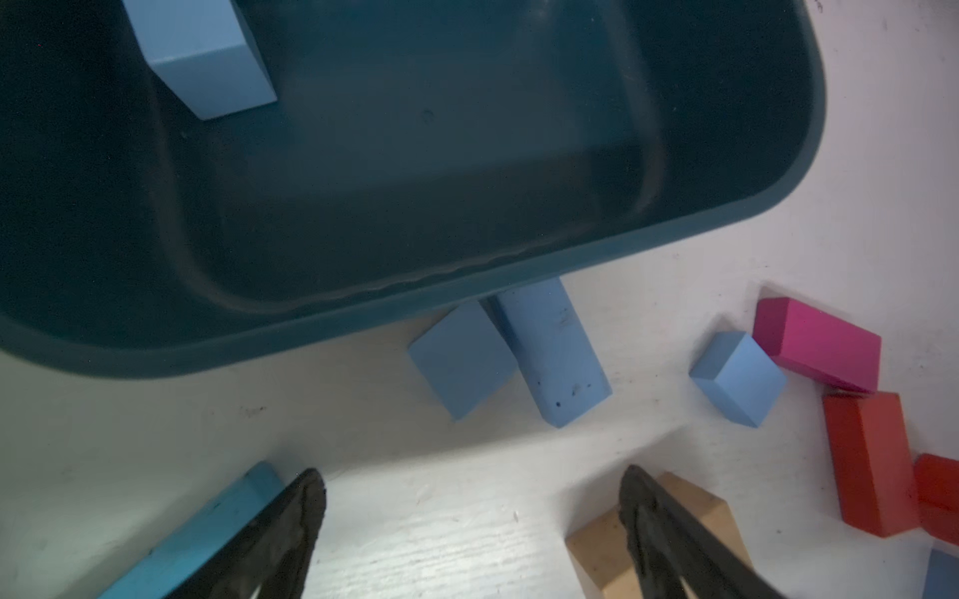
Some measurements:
Prompt: Seen by the camera, which item is not farther left, the blue brick at <544, 333> or the block at <810, 342>?
A) the blue brick
B) the block
Response: B) the block

Prompt: Would shoving the block at <810, 342> rightward bring it closer to the middle of the picture?
A) yes
B) no
Response: B) no

